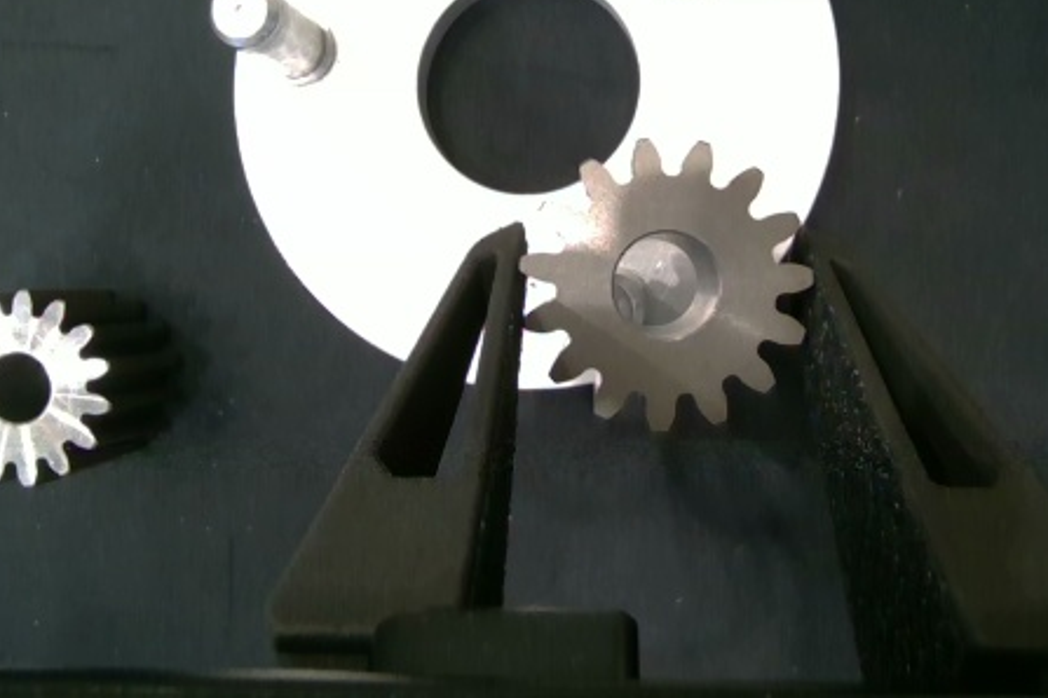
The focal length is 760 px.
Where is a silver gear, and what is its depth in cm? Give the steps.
Position in the image: (12, 333)
Endpoints: (9, 462), (30, 295)
Size in pixels = sqrt((30 - 9)**2 + (462 - 295)**2) = 168 px
True size ~ 3.6 cm
Distance = focal length * true size / size in pixels = 760 * 3.6 / 168 = 16.3 cm
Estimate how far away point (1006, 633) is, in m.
0.06
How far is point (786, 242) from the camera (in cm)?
11.7
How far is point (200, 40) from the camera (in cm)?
18.2
